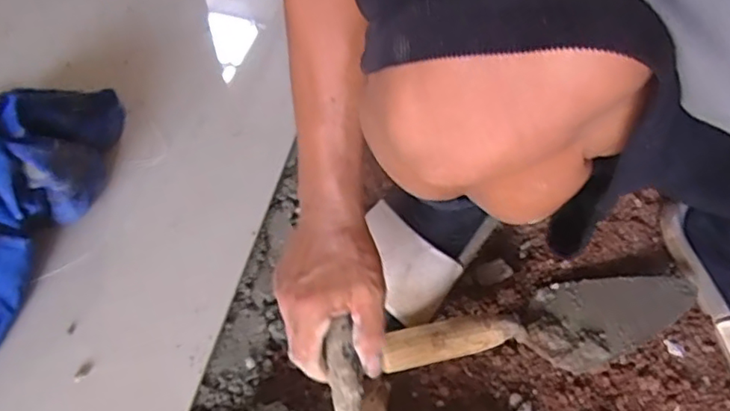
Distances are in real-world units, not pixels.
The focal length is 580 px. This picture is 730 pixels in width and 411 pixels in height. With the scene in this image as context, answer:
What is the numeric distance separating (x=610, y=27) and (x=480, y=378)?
1.395 feet

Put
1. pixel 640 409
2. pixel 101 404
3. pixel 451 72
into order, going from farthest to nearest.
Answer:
pixel 640 409 → pixel 101 404 → pixel 451 72

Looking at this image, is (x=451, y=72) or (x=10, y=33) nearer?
(x=451, y=72)

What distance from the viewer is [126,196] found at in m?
0.578

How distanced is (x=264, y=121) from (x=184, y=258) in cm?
18.3

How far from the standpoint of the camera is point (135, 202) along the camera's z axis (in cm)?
57.7

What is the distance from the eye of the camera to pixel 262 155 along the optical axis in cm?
62.7

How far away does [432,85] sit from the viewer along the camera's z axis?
0.212 meters

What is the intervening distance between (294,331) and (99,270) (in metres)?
0.240

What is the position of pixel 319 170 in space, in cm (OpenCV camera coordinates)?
(-3.2, -2.5, 40.1)

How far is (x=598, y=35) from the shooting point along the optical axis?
7.14 inches

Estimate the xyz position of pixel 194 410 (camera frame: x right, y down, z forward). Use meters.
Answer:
(-0.143, 0.173, 0.486)

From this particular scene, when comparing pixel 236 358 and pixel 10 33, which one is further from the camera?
pixel 10 33

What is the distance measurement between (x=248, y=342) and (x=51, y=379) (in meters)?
0.162

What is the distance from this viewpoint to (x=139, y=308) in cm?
52.2

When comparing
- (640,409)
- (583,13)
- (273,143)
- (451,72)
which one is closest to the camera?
(583,13)

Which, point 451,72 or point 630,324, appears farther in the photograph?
point 630,324

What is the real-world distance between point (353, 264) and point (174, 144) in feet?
1.004

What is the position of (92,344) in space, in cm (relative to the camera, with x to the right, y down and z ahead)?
(-23.6, 12.0, 49.9)

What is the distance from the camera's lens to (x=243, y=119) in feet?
2.131

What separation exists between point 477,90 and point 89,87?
576 mm

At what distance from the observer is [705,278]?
0.564 m

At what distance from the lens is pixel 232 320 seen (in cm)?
52.7
